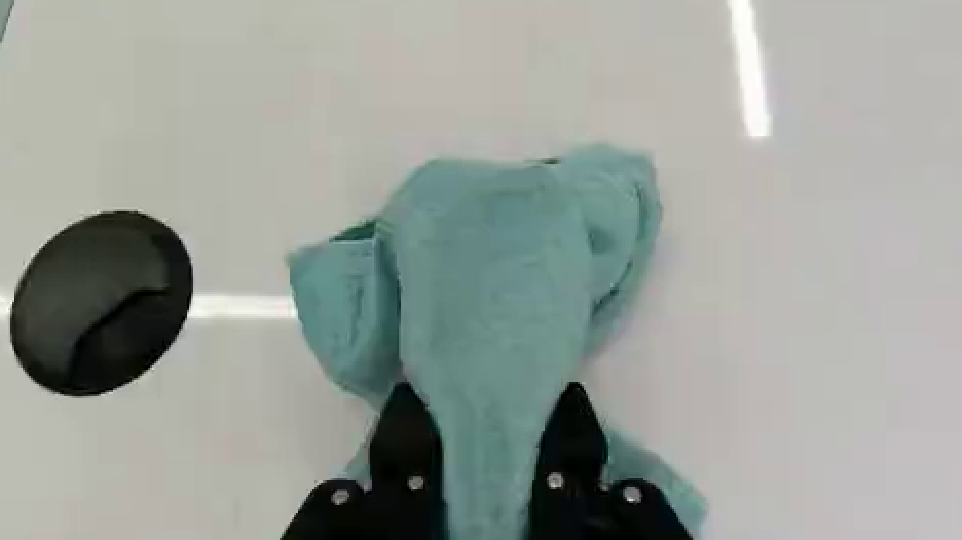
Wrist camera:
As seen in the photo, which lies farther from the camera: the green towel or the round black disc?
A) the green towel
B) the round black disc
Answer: B
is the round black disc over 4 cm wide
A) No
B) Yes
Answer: B
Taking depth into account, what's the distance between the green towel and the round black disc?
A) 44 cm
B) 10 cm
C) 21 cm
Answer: C
